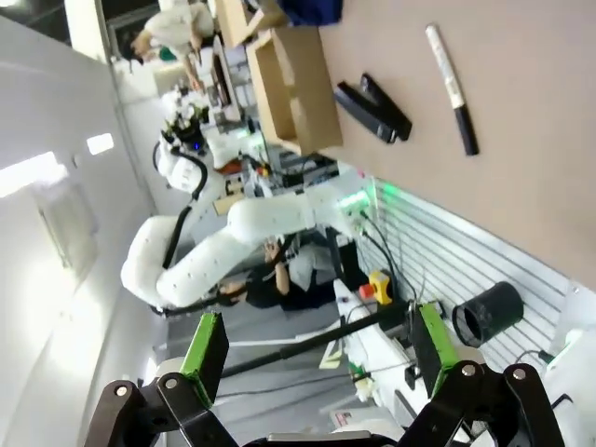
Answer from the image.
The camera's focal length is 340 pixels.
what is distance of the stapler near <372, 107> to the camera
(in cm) It's roughly 40.8 cm from the lens.
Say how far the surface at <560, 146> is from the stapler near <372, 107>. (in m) 0.252 m
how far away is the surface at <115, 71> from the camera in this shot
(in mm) Its depth is about 4728 mm.
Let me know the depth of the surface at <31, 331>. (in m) Approximately 1.560 m.
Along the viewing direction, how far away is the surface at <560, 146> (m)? The depth is 0.198 m.
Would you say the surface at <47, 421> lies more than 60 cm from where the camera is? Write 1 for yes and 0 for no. 1
